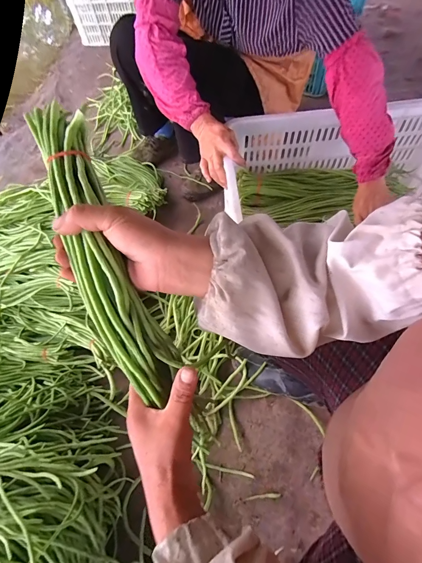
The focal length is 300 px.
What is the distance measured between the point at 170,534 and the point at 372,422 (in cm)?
20.8

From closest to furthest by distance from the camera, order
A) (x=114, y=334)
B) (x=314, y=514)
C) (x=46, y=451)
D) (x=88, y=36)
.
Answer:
(x=114, y=334) → (x=46, y=451) → (x=314, y=514) → (x=88, y=36)

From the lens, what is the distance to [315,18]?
0.63m

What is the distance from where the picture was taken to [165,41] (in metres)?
0.66

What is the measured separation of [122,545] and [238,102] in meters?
1.11

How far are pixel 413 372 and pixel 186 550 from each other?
0.23 metres

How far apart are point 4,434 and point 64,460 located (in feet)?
0.51

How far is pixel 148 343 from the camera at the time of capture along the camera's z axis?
0.31 meters

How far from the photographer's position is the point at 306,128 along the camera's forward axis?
75.3 centimetres

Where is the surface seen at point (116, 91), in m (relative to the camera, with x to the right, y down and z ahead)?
(-0.448, -0.899, 1.423)

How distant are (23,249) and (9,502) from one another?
548 millimetres

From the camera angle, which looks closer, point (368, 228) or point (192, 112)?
point (368, 228)

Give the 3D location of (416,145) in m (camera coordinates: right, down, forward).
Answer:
(0.573, -0.379, 0.837)

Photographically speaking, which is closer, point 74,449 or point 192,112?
point 74,449

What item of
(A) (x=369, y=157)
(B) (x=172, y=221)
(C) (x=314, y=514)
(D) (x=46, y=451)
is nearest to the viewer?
(D) (x=46, y=451)

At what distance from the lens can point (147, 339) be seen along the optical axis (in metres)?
0.31

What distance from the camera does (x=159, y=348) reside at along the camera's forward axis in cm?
32.4

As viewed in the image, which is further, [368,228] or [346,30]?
[346,30]

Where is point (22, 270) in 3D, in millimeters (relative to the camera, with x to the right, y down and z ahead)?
(-474, -27, 755)

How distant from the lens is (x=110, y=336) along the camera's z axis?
29.7cm

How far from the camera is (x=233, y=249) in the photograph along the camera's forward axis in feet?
0.92

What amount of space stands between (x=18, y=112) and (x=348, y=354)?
1.93 meters

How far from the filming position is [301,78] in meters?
0.89
